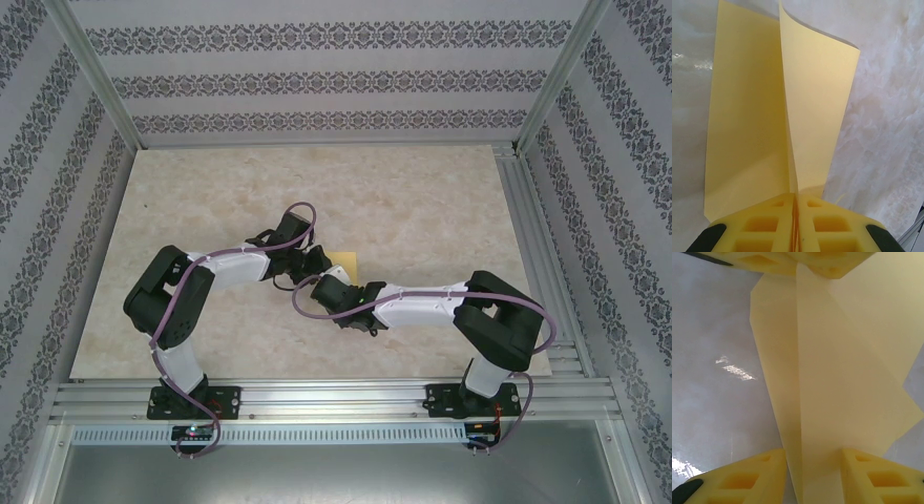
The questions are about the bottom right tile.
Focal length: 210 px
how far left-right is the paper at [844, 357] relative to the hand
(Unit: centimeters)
1.6 centimeters to the right.
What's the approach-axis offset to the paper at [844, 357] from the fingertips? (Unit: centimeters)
3.6 centimeters.
